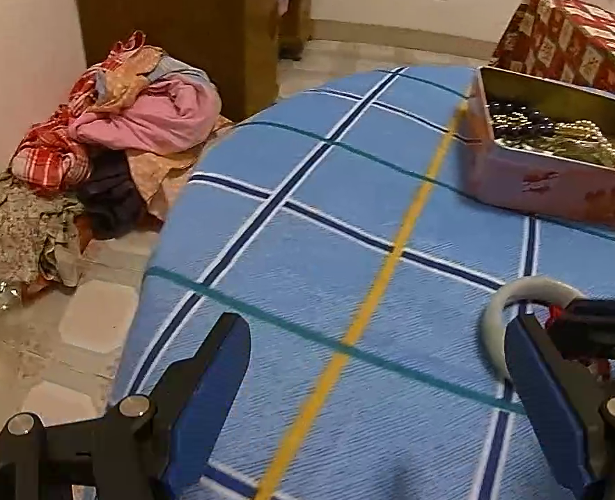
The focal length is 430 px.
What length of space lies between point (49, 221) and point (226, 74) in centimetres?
65.0

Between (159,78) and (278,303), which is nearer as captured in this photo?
(278,303)

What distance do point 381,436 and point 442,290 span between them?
0.310 ft

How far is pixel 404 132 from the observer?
33.7 centimetres

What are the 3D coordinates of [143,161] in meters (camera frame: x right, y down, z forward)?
(-0.423, -0.213, 1.016)

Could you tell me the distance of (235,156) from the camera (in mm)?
300

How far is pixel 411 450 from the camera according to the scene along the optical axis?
16.1 cm

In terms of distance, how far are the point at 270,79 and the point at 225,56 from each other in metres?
0.310

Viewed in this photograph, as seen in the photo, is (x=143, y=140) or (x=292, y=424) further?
(x=143, y=140)

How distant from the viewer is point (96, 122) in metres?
0.966

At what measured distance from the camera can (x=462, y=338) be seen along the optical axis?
20.4 cm

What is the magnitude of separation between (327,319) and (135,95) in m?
1.015

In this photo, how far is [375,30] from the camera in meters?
2.082

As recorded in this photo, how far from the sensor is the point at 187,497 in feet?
0.475

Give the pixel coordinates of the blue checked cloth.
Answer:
[343, 229]

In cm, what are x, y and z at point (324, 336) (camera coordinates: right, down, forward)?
(0.8, 4.1, 20.2)

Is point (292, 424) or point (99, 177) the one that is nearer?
point (292, 424)

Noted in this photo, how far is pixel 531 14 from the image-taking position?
1.098 metres
